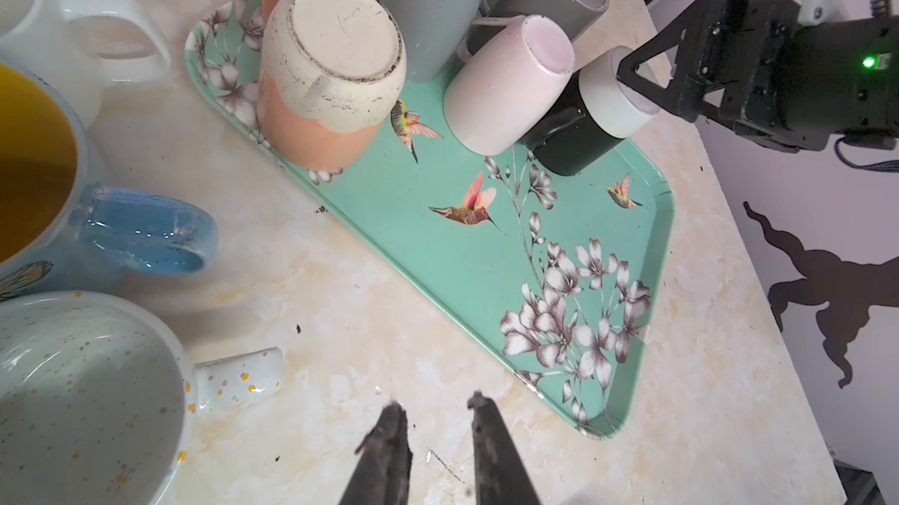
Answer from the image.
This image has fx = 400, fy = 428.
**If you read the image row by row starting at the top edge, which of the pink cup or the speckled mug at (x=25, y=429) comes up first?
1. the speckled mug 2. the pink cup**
2

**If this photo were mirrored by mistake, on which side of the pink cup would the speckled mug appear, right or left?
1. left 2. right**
2

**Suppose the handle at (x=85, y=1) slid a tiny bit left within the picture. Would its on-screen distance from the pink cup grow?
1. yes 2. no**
1

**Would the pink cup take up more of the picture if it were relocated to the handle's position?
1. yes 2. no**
1

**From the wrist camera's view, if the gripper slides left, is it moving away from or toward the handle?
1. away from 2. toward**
2

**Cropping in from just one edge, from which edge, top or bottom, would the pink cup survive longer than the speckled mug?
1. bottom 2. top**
1

